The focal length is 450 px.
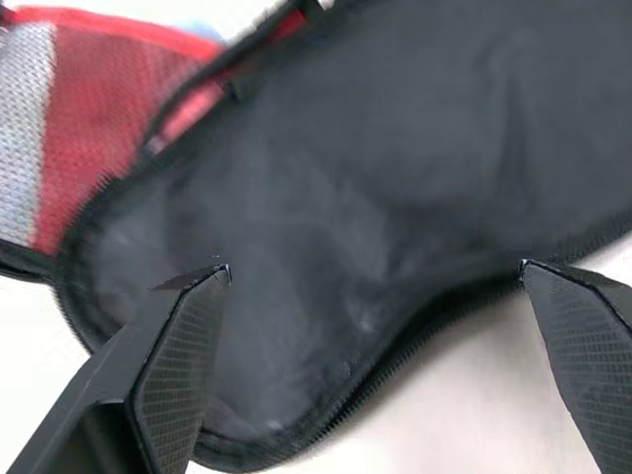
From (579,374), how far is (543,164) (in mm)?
114

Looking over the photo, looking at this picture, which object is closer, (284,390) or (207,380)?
(207,380)

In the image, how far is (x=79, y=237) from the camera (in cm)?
20.8

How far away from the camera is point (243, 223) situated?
19.5 centimetres

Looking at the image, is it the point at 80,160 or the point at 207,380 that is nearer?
the point at 207,380

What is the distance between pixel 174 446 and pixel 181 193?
15.0 centimetres

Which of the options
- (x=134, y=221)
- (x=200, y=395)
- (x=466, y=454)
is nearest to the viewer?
(x=200, y=395)

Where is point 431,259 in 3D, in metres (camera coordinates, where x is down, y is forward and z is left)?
(0.009, 0.169, -0.044)

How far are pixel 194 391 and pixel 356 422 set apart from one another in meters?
0.104

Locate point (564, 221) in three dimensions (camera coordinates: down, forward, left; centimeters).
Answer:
(-0.6, 16.4, -9.3)

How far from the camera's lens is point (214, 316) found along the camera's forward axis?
0.095m

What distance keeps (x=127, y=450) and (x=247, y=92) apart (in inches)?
7.09

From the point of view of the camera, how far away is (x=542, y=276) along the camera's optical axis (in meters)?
0.096

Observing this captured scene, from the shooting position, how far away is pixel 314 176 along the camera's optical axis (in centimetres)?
19.2

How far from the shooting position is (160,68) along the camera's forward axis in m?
0.225

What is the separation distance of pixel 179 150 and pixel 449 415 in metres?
0.163

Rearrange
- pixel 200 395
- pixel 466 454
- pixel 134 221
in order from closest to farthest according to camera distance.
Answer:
pixel 200 395 < pixel 466 454 < pixel 134 221

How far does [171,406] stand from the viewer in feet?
0.232

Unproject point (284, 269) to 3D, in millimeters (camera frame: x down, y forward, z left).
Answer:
(13, 182, 12)

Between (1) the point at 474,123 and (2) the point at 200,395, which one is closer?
(2) the point at 200,395

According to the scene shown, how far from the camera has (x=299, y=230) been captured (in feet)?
0.610

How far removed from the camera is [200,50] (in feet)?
0.737
